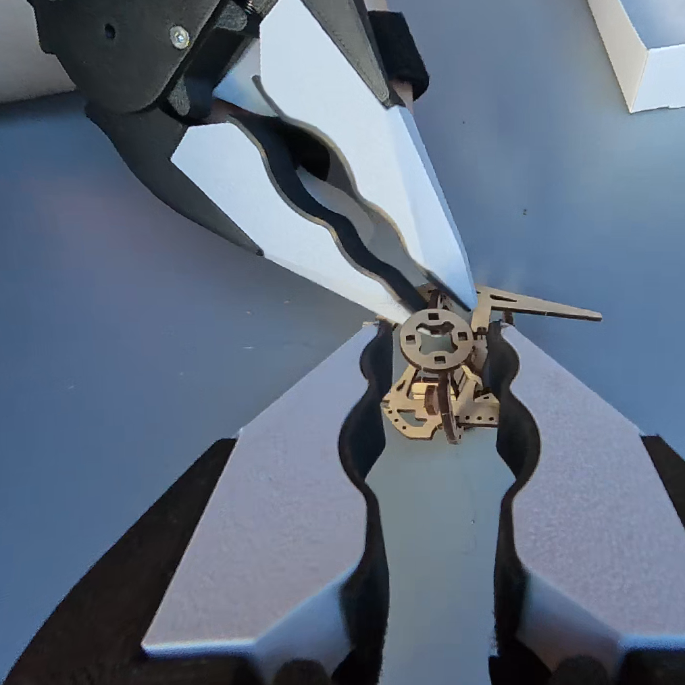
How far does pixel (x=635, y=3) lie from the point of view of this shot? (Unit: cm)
27.4
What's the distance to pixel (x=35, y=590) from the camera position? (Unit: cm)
21.9
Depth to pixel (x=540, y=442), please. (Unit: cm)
8.7
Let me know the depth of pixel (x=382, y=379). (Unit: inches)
5.0
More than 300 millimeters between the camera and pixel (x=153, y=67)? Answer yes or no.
No
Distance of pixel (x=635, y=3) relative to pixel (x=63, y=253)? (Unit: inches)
12.3
